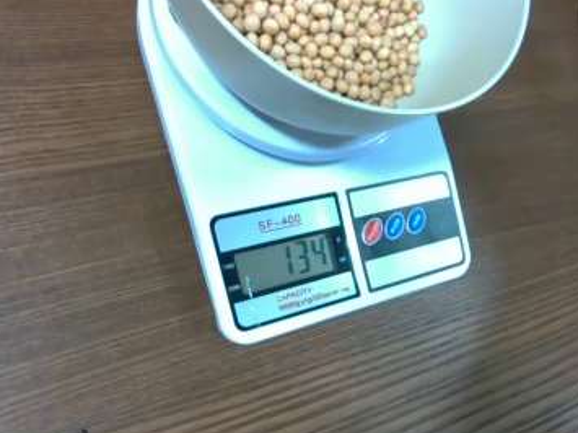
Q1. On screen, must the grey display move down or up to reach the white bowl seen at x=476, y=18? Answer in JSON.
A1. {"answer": "up"}

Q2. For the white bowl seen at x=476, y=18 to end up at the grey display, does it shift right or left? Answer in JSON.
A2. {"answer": "left"}

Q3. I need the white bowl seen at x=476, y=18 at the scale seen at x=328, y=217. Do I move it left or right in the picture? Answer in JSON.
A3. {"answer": "left"}

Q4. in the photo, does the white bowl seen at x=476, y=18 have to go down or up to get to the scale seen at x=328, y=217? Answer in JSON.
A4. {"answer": "down"}

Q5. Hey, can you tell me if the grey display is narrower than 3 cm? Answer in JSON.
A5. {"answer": true}

